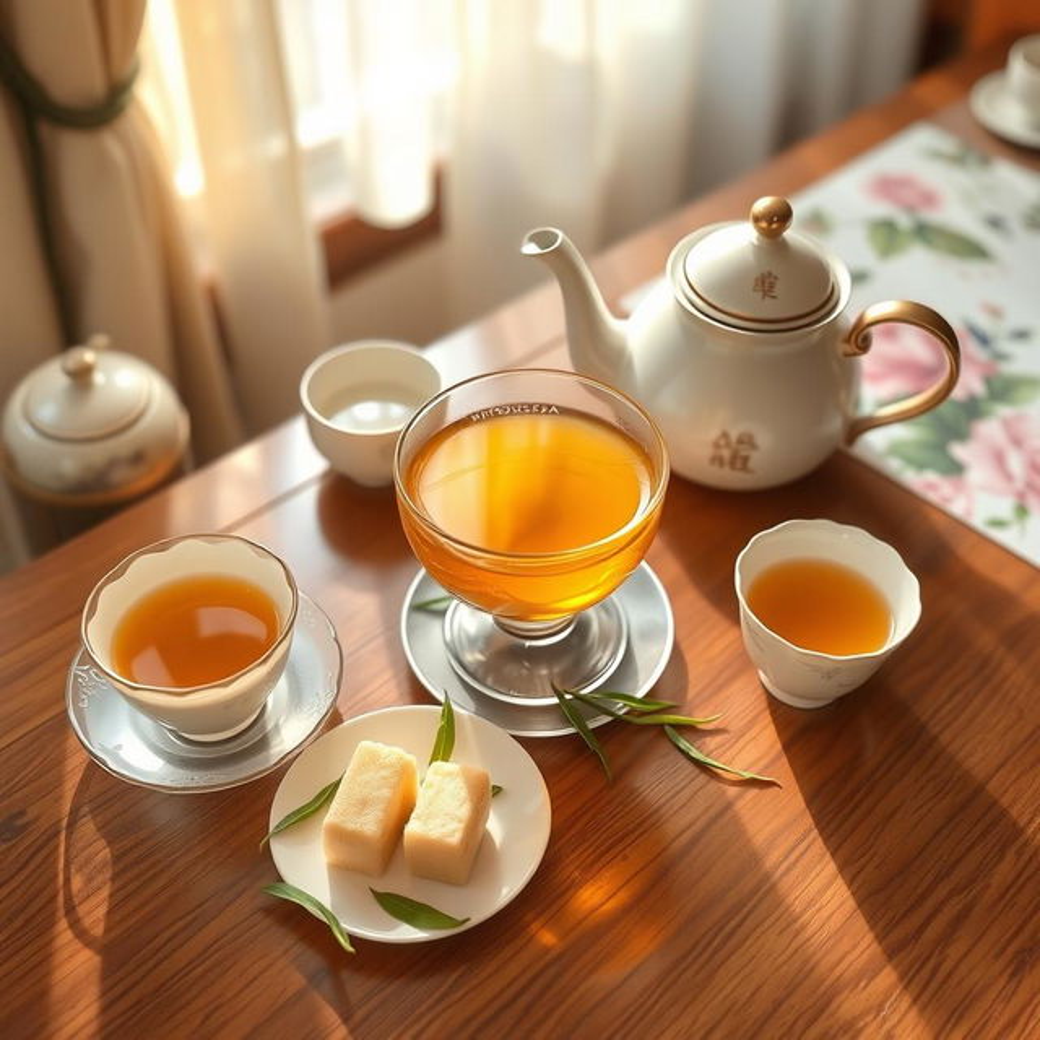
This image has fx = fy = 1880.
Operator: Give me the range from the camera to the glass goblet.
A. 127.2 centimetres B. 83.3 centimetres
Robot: B
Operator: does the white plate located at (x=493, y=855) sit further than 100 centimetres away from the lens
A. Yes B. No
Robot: B
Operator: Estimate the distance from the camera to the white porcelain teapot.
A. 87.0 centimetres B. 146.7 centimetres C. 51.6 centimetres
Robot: A
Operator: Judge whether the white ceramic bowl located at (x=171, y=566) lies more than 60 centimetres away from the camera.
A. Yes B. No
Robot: A
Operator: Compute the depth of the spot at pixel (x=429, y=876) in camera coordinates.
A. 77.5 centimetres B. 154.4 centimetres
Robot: A
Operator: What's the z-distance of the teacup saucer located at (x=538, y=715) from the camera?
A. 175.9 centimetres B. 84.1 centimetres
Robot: B
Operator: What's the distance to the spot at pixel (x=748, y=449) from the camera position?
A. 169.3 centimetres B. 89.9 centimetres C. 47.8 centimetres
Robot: B
